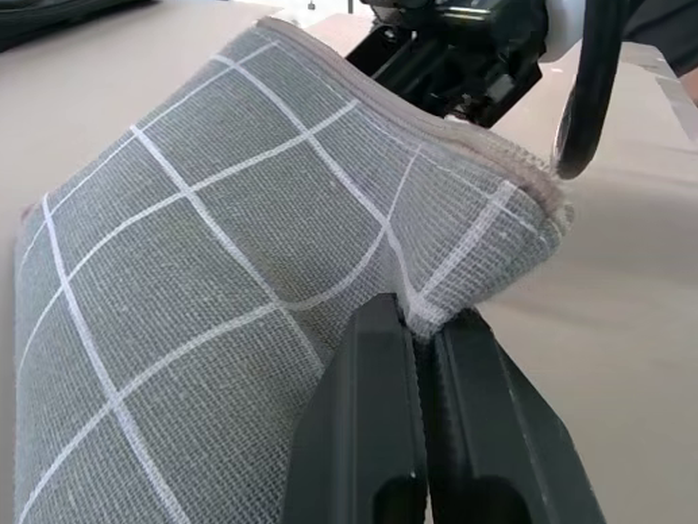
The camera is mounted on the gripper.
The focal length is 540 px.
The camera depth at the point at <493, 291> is 7.6 centimeters.
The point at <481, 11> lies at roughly 14.6 centimeters from the camera.
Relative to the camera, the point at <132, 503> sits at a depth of 8.6 centimeters.
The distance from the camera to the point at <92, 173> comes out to 16.8 centimeters.
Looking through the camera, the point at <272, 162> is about 13.2 centimeters away.
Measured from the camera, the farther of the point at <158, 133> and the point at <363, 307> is the point at <158, 133>.
